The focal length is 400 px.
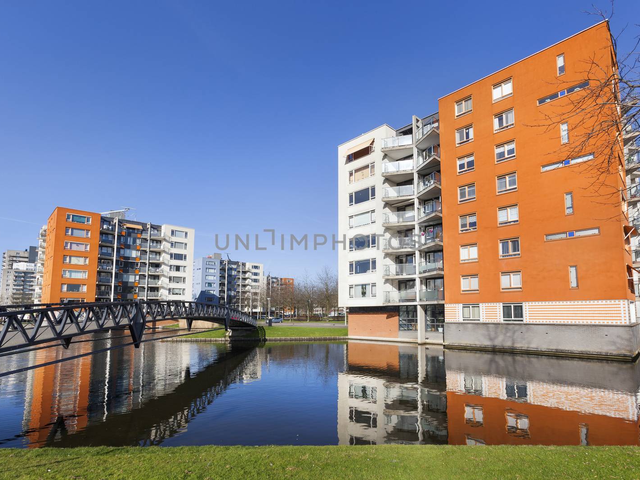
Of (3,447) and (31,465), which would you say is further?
(3,447)

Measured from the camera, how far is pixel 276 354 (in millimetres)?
36033

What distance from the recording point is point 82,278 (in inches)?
2705

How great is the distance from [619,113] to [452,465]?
7182 millimetres

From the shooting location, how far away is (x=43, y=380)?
22.5 metres

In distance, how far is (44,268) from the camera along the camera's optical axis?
76.6 meters

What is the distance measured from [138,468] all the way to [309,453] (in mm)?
3580

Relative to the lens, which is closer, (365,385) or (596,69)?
(365,385)

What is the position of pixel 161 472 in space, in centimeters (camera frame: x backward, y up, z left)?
(-754, -440, 301)

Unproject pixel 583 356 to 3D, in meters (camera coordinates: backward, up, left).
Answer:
(-28.34, -8.19, -18.57)

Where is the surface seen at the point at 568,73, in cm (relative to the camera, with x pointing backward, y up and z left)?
(-3122, 1297, -1930)

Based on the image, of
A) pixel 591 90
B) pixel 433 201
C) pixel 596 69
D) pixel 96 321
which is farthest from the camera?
pixel 433 201

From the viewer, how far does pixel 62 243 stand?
67.3m

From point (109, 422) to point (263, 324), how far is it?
50.8 meters

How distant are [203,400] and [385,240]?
29.7 metres

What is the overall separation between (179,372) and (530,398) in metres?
21.0

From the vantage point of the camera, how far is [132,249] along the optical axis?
78.2 m

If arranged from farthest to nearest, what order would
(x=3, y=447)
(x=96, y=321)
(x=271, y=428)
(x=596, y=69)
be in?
1. (x=596, y=69)
2. (x=96, y=321)
3. (x=271, y=428)
4. (x=3, y=447)

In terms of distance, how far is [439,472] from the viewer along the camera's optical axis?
7876mm

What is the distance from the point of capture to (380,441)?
40.3 ft

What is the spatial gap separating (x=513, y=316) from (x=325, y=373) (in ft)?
56.2

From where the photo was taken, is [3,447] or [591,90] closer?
[591,90]

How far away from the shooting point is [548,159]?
31.6 metres
